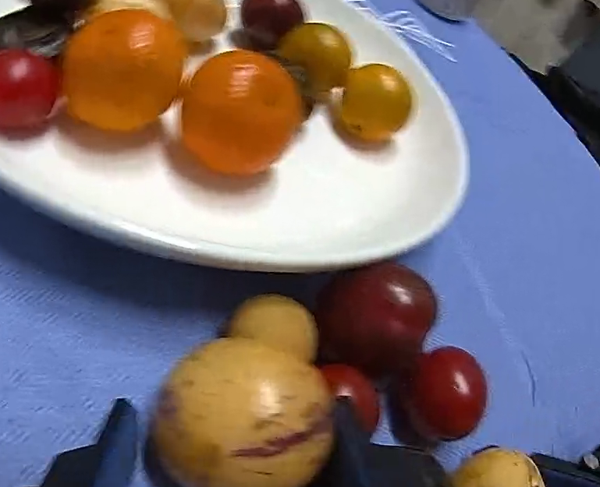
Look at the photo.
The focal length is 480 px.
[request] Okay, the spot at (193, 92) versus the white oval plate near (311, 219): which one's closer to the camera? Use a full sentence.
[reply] Between the spot at (193, 92) and the white oval plate near (311, 219), the one closer to the camera is the spot at (193, 92).
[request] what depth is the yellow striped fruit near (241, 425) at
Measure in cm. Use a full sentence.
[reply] From the viewpoint of this photo, the yellow striped fruit near (241, 425) is 9.7 cm away.
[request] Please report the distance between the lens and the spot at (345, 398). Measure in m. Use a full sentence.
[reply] The spot at (345, 398) appears at a camera distance of 0.122 m.
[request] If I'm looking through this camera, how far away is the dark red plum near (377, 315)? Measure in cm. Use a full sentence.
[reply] In this image, the depth of the dark red plum near (377, 315) is roughly 14.2 cm.
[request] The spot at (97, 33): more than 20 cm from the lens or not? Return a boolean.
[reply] false
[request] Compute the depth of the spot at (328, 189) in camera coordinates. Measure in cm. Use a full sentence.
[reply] Measured from the camera, the spot at (328, 189) is 20.8 cm away.
